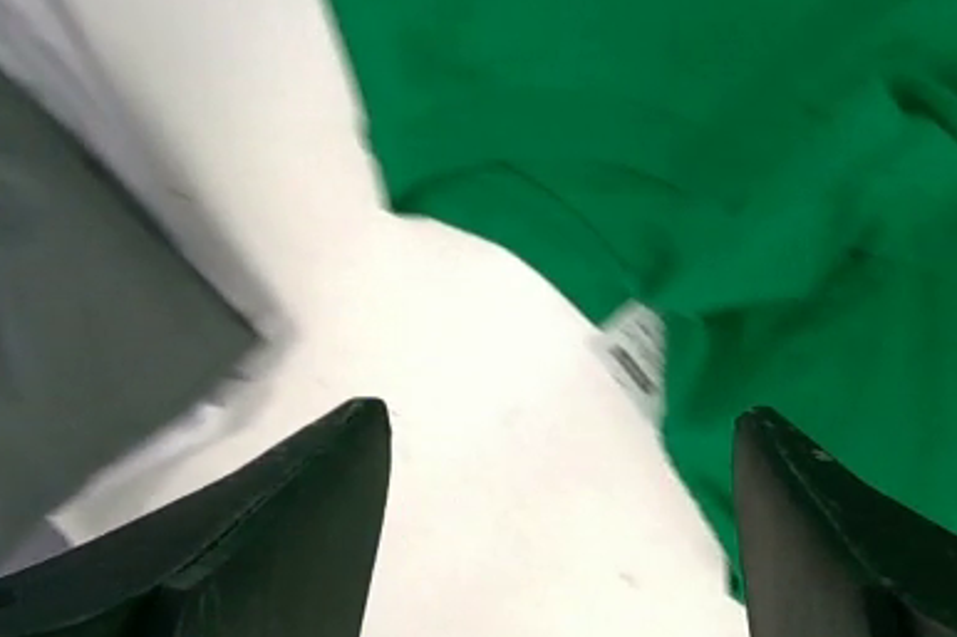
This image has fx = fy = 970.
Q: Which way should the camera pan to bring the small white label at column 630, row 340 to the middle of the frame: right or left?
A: right
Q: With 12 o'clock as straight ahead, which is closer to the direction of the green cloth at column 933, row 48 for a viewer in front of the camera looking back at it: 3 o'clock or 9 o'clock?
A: 9 o'clock
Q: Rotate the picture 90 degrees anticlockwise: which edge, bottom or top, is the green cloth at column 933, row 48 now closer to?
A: top
